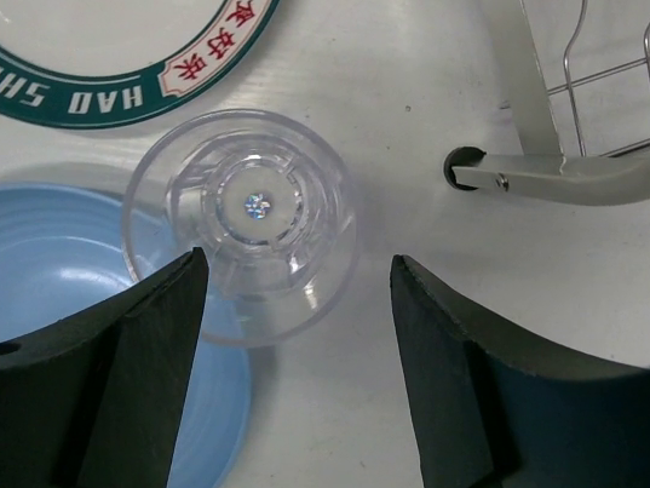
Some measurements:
Measured left/right from the fingertips, the green-rimmed plate near (114, 11) sits 9.6cm to the left.
The distance between the lens and the blue plate near (29, 277) is 24.4cm.
Measured sideways from the fingers, the position of the blue plate near (29, 277) is 14.4cm to the left.
To be level with the green-rimmed plate near (114, 11), the gripper must still advance 13.9cm.
